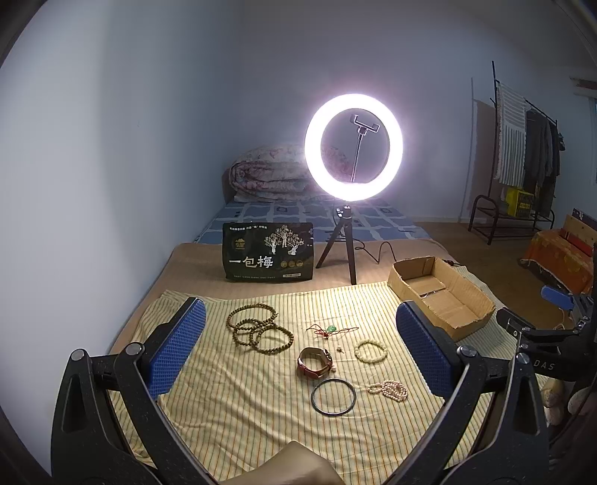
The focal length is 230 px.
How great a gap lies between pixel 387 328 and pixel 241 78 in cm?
186.2

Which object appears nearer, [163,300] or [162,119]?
[163,300]

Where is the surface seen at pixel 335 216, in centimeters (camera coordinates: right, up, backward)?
(17.9, 9.3, -113.3)

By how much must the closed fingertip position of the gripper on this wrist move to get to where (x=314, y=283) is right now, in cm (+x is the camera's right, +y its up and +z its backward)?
(4.0, -9.2, -46.9)

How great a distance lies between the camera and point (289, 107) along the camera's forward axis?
1572 mm

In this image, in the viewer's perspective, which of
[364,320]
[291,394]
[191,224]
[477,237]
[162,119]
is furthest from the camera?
[477,237]

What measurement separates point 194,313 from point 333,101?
48.8cm

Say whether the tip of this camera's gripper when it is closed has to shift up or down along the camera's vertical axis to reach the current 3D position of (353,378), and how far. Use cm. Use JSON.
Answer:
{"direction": "down", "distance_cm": 20.7}

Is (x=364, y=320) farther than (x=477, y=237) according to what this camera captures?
No

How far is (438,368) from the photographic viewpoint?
0.064 metres

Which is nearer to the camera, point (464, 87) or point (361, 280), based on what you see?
point (361, 280)

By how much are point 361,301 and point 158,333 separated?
501 mm

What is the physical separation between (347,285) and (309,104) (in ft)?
4.912

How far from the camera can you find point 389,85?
1.500 m

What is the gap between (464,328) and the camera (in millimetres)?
334

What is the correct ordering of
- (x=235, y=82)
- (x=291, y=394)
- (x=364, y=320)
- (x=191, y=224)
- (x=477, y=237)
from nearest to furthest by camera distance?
1. (x=291, y=394)
2. (x=364, y=320)
3. (x=191, y=224)
4. (x=235, y=82)
5. (x=477, y=237)

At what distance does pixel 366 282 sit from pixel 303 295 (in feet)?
0.596

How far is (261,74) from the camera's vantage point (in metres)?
1.449

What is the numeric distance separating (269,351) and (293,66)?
1.848 meters

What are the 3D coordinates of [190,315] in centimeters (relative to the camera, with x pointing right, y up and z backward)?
(-5.1, -3.7, -9.5)

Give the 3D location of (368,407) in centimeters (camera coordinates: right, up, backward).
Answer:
(10.7, -26.7, -27.2)

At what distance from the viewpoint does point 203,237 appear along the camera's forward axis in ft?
2.966

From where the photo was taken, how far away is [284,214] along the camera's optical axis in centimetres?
114.3

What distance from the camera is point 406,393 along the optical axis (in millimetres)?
282

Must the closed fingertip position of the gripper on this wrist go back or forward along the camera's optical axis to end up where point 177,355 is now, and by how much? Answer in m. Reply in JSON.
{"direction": "back", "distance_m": 0.052}

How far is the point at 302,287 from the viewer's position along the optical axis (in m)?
0.583

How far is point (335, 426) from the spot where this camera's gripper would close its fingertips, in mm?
276
